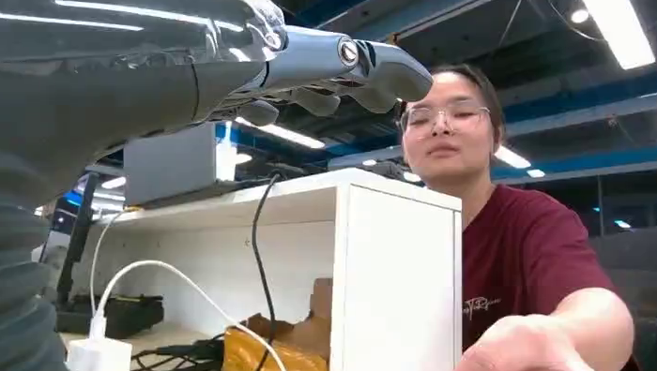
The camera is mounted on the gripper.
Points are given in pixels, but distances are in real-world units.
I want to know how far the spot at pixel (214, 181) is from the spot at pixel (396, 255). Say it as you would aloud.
Two hundred seventy-six millimetres.
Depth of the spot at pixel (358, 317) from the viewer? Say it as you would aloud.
Four hundred nine millimetres.
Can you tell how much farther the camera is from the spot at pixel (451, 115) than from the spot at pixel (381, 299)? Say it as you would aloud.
Two hundred thirty-six millimetres.
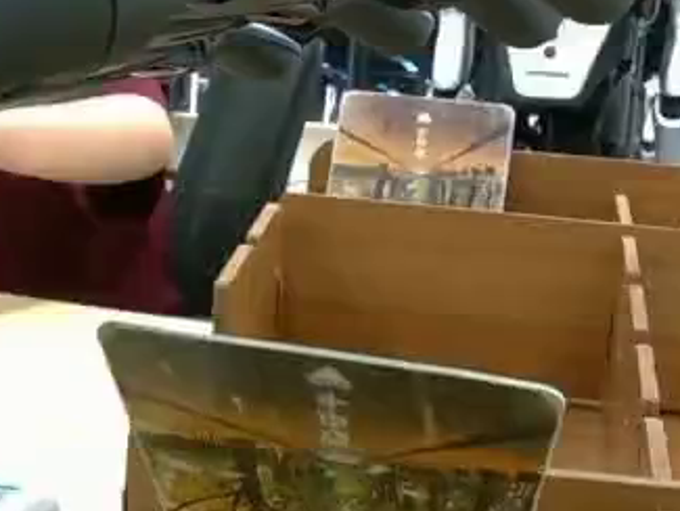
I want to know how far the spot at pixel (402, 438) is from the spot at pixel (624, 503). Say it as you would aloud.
Sixty-seven millimetres.
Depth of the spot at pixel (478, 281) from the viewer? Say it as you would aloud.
Two hundred fifty-four millimetres.
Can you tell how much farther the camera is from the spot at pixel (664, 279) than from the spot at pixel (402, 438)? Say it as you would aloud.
One hundred thirty-one millimetres.
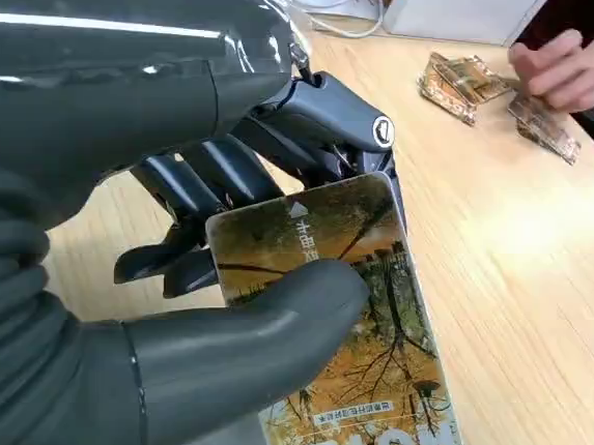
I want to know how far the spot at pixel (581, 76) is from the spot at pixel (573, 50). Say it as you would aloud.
Twenty-five millimetres.
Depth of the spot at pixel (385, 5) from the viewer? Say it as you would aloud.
Four hundred forty-nine millimetres.
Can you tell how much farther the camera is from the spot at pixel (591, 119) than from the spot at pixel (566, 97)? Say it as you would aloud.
Two hundred sixty-five millimetres.
